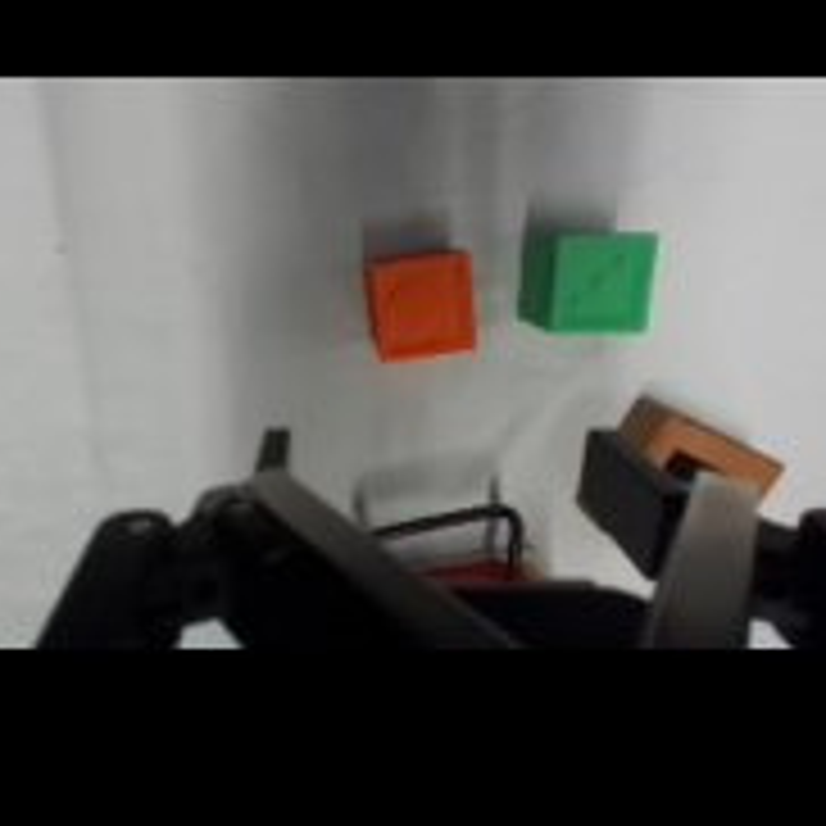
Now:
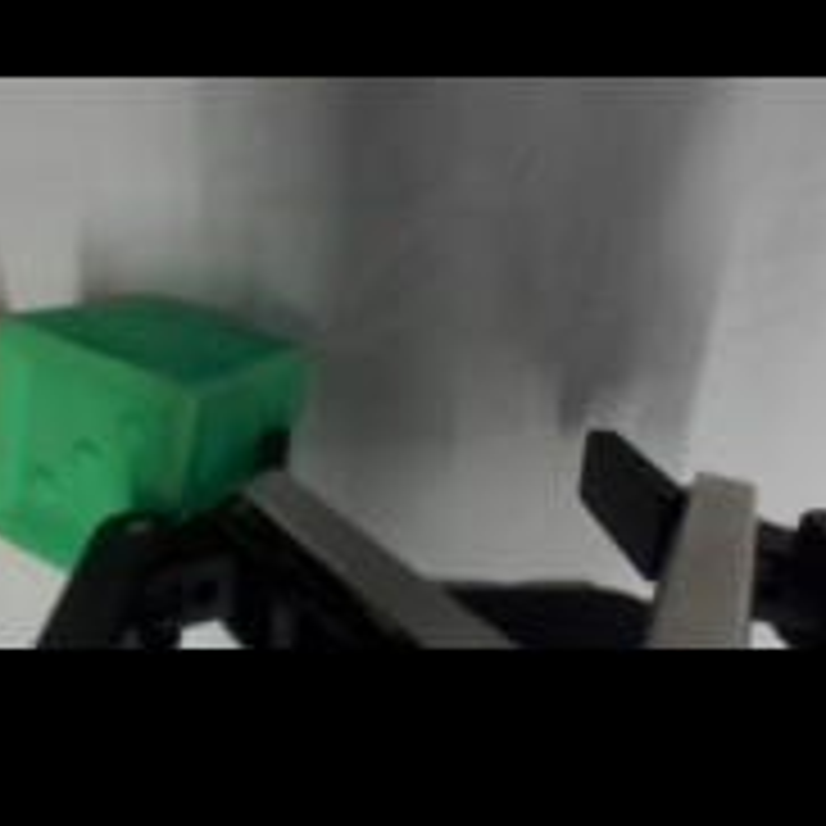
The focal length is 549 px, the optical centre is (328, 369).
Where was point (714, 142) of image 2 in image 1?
[764, 154]
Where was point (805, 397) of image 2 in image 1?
[812, 269]
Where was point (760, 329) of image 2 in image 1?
[789, 237]
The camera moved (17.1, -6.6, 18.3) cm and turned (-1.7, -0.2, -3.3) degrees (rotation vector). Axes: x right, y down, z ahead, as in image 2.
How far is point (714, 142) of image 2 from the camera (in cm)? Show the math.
In image 1: (764, 154)
Lens distortion: small
Without the rotation = (764, 154) rotated by (1.7, 0.2, 3.3) degrees = (784, 160)
Shift in x = 784 - 714 = 70 px
Pixels from centre = 784 - 328 = 456 px
Depth = (focal length * move right - pixels from centre * move ahead) / shift = (549 * 17.1 - 456 * 18.3) / 70 = (9387.9 - 8344.8) / 70 = 1043.1 / 70 = 14.9 cm
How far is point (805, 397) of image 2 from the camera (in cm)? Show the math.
In image 1: (812, 269)
Lens distortion: small
Without the rotation = (812, 269) rotated by (1.7, 0.2, 3.3) degrees = (823, 280)
Shift in y = 280 - 397 = -117 px
Pixels from centre = 280 - 369 = -89 px
Depth = (focal length * move down - pixels from centre * move ahead) / shift = (549 * (-6.6) - (-89) * 18.3) / (-117) = (-3623.4 - (-1628.7)) / (-117) = -1994.7 / (-117) = 17.0 cm
